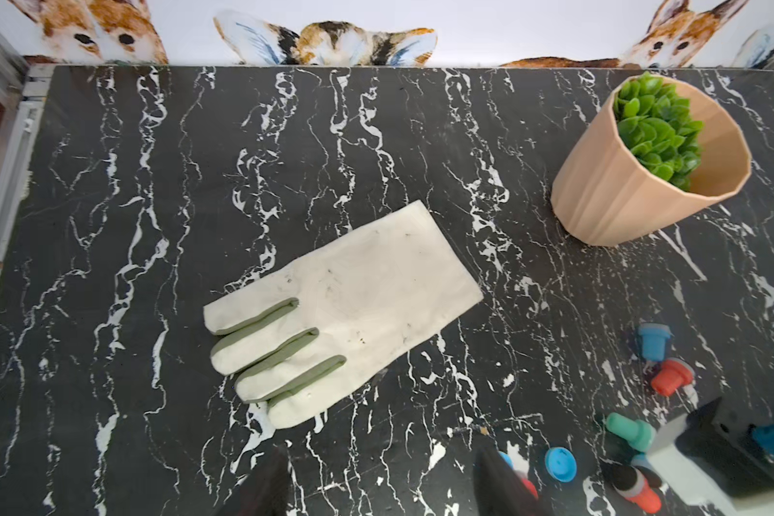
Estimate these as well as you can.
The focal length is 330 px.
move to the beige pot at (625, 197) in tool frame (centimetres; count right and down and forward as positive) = (22.5, -1.6, 24.2)
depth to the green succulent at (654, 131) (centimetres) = 29.2
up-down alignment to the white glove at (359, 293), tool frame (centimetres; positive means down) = 7.1
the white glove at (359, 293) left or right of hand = left
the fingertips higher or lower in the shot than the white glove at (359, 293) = lower
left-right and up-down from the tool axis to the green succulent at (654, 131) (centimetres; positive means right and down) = (24.3, -6.8)
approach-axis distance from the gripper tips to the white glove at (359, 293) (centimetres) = 22.6
